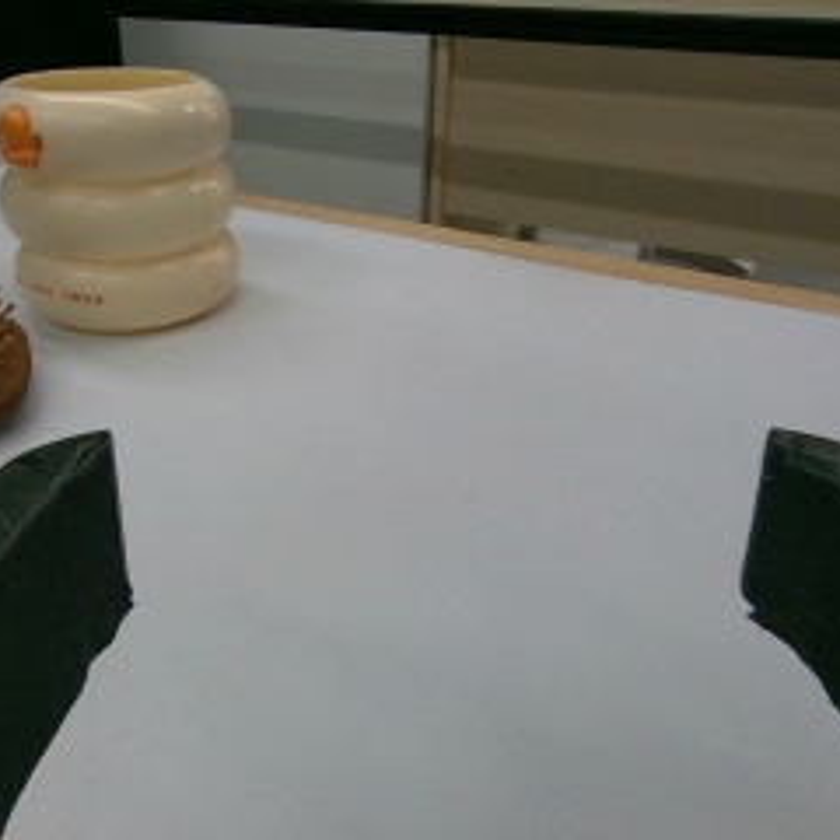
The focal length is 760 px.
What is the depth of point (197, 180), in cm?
32.0
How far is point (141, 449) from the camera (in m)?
0.256
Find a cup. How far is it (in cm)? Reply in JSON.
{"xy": [110, 194], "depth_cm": 30.1}
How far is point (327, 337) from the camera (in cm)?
33.5
